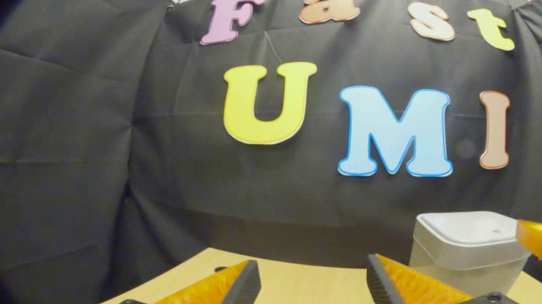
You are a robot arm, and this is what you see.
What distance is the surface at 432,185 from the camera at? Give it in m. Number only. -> 0.478
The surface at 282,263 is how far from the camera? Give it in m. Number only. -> 0.580
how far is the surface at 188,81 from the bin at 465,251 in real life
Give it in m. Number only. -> 0.869
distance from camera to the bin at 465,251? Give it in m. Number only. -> 0.199
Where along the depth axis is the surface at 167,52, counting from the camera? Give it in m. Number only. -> 0.782
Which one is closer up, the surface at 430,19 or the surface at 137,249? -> surface at 430,19
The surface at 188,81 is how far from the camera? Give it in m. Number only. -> 0.738
